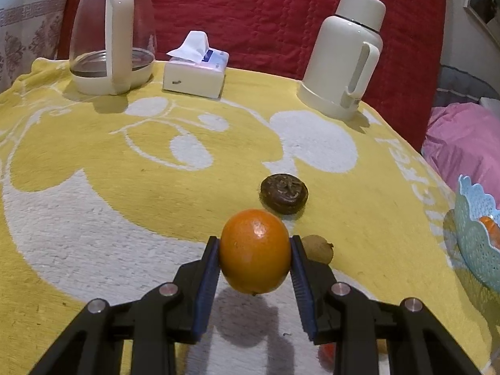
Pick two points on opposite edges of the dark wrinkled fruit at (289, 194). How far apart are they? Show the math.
Real size: about 4.3 cm
Edges: (260, 188), (307, 199)
Size in pixels = sqrt((307 - 260)^2 + (199 - 188)^2) = 48 px
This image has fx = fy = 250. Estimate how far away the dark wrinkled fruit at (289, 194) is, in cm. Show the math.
Distance from the camera = focal length * real size / size in pixels = 250 * 4.3 / 48 = 22.4 cm
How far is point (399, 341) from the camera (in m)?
0.056
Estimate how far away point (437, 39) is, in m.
0.866
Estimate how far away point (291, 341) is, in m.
0.130
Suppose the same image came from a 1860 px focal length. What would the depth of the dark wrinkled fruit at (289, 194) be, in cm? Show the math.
Distance from the camera = focal length * real size / size in pixels = 1860 * 4.3 / 48 = 166.6 cm
